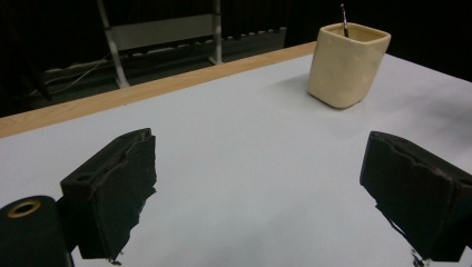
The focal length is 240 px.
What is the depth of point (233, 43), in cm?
238.4
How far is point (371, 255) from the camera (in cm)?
21.4
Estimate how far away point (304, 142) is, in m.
0.33
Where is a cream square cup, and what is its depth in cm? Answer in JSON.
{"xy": [347, 58], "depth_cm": 34.0}
